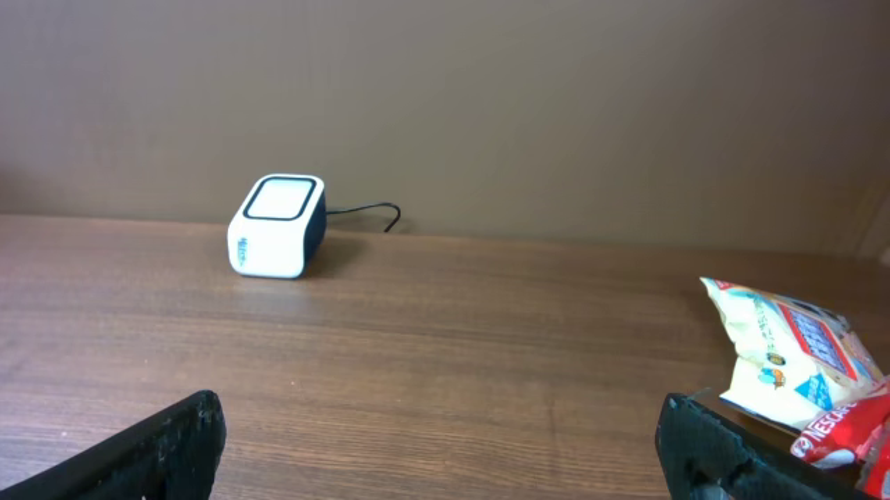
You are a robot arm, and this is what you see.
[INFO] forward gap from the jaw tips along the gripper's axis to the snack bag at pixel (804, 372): 19cm
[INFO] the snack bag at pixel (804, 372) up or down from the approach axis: down
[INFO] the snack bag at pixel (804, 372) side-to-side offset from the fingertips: 27cm right
